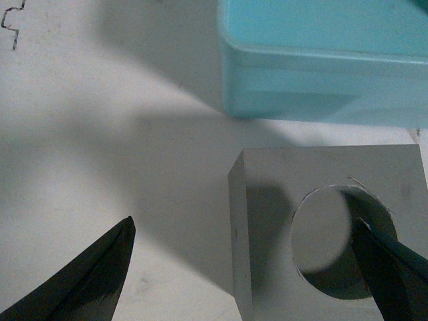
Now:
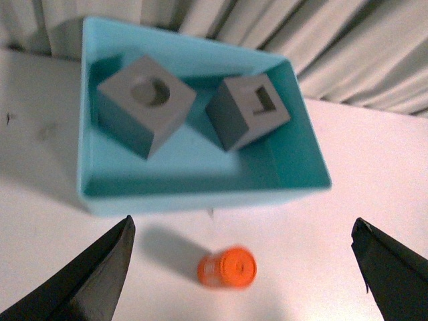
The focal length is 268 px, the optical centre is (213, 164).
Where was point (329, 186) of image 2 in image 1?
out of view
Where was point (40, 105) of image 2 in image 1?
out of view
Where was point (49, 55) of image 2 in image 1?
out of view
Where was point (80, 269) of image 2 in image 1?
on the gripper
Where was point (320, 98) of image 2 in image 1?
out of view
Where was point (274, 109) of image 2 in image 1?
out of view
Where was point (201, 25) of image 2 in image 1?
out of view
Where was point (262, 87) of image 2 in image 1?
out of view
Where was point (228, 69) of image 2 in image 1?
out of view
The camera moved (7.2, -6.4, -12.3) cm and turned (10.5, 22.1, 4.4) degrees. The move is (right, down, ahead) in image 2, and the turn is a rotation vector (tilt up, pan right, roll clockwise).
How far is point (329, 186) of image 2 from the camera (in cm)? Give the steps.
In image 1: out of view, so can't triangulate
Depth by eye ≈ 35.9 cm
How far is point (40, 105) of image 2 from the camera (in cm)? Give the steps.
In image 1: out of view, so can't triangulate
Depth by eye ≈ 35.8 cm
